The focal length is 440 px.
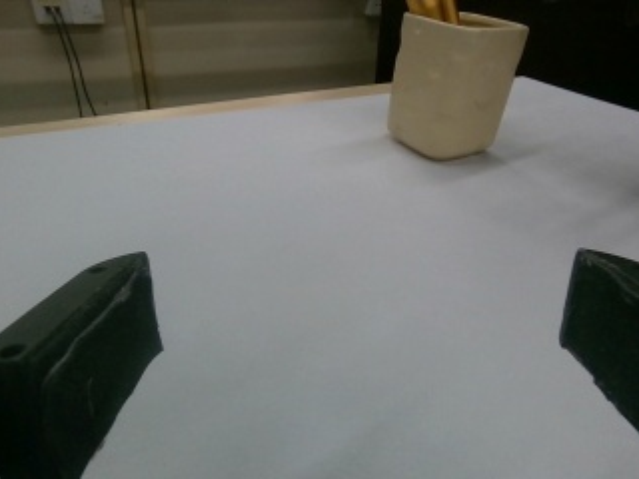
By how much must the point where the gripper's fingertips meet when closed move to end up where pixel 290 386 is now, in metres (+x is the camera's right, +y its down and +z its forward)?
(-0.021, 0.054, 0.068)

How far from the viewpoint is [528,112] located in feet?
1.707

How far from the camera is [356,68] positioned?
1768 mm

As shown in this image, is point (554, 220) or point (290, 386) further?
point (554, 220)

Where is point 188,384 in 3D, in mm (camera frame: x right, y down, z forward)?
(-54, 60, 179)

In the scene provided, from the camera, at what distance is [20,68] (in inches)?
46.97

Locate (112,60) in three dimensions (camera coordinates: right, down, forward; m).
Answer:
(-0.636, -0.551, 1.324)

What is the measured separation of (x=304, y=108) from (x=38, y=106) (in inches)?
45.68

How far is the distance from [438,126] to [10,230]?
315mm

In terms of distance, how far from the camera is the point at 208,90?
1.539 metres

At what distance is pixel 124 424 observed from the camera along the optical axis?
16.3 cm

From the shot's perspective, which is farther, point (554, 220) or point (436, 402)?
point (554, 220)

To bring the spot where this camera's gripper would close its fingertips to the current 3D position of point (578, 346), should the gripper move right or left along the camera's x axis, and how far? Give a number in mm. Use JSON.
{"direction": "right", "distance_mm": 47}

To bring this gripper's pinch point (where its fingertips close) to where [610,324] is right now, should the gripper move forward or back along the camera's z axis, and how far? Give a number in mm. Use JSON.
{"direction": "back", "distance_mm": 31}

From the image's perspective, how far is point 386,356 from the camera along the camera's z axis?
199mm

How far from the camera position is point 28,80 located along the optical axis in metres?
1.219

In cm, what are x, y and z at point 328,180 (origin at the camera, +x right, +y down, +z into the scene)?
(0.7, -4.6, 33.8)

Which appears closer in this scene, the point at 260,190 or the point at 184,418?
the point at 184,418

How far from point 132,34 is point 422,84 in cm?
126.8

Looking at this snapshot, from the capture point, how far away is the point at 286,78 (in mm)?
1646

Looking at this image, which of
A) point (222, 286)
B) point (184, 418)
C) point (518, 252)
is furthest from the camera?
point (518, 252)

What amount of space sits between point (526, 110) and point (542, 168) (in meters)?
0.174

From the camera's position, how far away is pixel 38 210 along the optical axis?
0.276m

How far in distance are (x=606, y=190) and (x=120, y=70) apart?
1.402m

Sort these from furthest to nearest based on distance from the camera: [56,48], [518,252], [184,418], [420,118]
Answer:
[56,48], [420,118], [518,252], [184,418]

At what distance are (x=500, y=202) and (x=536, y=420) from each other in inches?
7.41

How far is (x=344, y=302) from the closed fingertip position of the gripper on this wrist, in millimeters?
116
